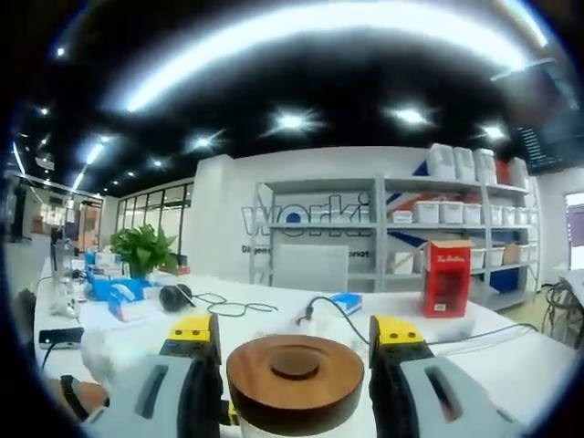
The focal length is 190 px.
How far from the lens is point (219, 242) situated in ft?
9.97

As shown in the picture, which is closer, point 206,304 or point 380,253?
point 206,304

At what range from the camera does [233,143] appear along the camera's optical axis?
9.919 feet

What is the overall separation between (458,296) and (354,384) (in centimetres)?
65.9

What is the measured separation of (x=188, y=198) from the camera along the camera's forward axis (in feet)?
13.02

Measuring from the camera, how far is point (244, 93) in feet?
6.27

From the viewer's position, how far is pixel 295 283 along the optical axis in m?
1.15

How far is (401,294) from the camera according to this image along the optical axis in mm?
859

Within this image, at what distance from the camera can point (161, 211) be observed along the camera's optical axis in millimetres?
4149

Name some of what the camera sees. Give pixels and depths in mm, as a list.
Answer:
- potted plant (144, 251): 594 mm
- wooden lid (294, 381): 73 mm
- grey shelving (438, 224): 1779 mm

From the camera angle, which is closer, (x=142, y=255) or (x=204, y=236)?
(x=142, y=255)

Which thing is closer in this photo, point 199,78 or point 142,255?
point 142,255

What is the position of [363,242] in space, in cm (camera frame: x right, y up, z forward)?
(86.5, -23.8, 256.5)

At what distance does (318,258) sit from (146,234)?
0.96 m

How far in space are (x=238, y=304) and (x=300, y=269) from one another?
528 mm

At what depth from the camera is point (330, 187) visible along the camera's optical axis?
8.383ft

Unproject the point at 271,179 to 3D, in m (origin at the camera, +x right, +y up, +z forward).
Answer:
(-0.378, 0.589, 2.419)

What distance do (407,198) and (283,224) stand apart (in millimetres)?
1806
